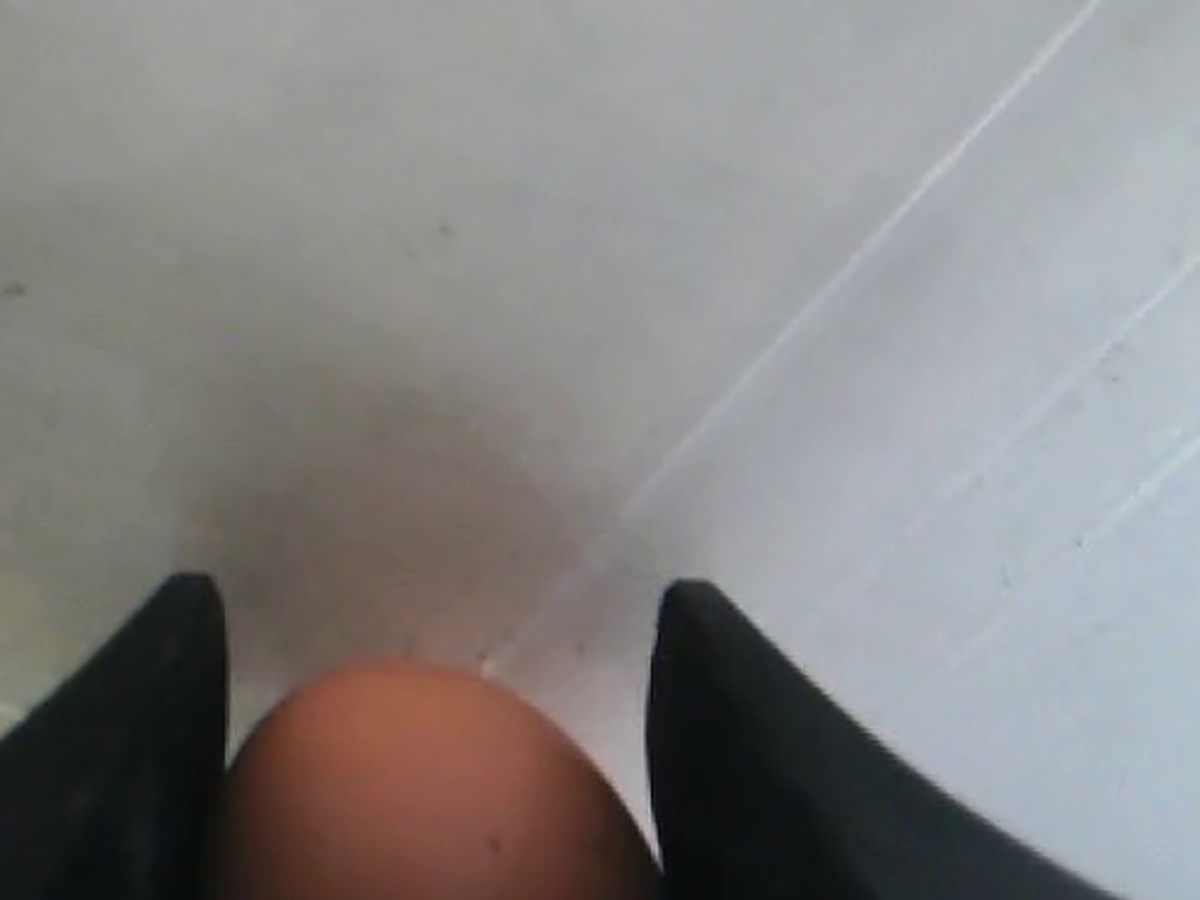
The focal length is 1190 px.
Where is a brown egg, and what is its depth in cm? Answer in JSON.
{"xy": [414, 831], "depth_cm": 9.2}
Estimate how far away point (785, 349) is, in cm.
11.3
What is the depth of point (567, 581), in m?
0.12
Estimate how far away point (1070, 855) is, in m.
0.13
